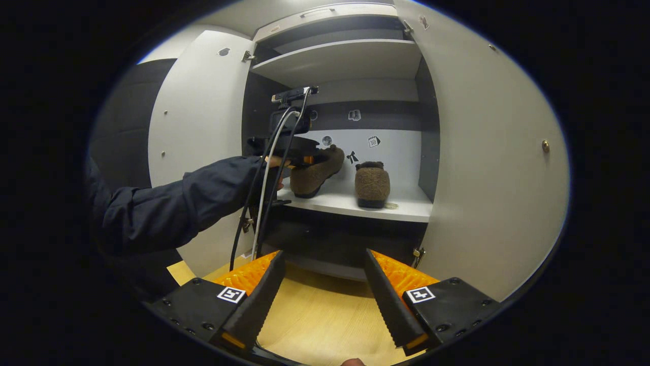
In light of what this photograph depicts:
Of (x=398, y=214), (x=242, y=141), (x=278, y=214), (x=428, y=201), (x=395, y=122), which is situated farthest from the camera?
(x=278, y=214)

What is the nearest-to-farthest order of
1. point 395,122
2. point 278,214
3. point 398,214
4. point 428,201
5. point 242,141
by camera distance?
point 398,214, point 428,201, point 242,141, point 395,122, point 278,214

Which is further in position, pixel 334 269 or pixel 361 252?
pixel 361 252

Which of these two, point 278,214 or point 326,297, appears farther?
point 278,214

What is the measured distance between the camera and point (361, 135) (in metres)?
0.53

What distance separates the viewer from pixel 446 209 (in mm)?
194

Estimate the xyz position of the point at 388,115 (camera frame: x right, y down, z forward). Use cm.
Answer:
(21.1, -27.4, 47.5)

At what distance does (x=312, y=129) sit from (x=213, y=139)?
37.7 centimetres

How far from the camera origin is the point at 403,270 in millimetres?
95

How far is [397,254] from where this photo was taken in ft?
1.30

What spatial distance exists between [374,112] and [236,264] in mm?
770

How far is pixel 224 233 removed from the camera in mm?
352

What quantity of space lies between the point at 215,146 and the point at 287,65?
35.1 centimetres

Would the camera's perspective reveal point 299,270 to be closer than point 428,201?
No

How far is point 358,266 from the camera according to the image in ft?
1.20

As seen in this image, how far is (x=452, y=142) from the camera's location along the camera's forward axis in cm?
17.6

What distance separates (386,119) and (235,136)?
0.47 metres

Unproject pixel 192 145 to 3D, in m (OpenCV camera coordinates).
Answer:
(-0.292, -0.103, 0.254)

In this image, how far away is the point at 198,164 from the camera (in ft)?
0.92

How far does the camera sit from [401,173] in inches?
20.31

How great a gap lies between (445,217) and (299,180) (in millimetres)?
308

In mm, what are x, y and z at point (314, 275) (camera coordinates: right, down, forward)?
(-39, 330, 464)

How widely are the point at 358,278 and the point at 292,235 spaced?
0.28 metres
